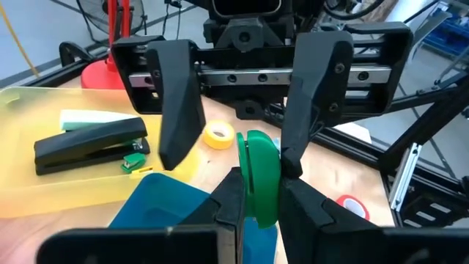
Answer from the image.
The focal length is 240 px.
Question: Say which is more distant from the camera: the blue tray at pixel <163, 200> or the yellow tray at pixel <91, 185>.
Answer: The blue tray is the farther one.

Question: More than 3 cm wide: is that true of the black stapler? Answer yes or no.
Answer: Yes.

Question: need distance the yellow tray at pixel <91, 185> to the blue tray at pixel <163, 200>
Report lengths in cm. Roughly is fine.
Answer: Close to 9 cm.

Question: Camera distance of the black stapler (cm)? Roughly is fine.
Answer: About 34 cm.

